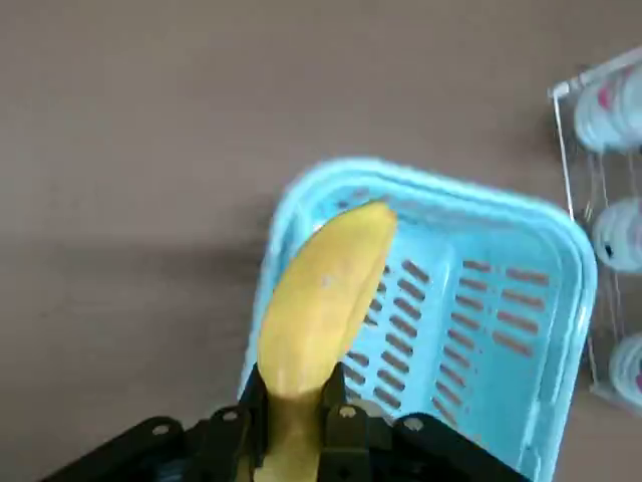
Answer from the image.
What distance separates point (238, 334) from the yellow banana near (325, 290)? About 0.248m.
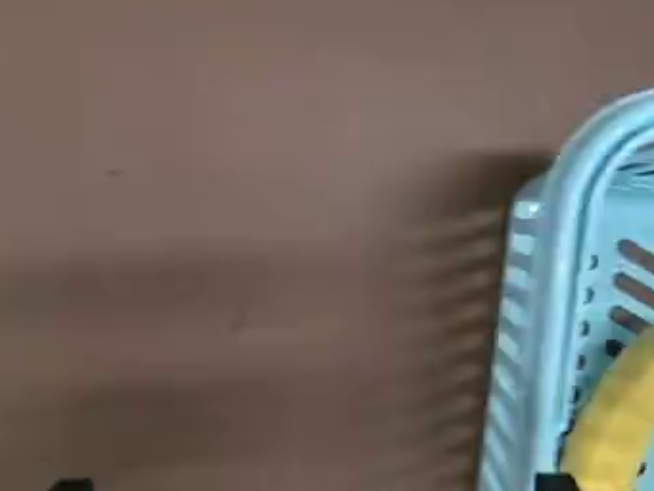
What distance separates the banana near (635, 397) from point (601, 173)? About 0.158m.
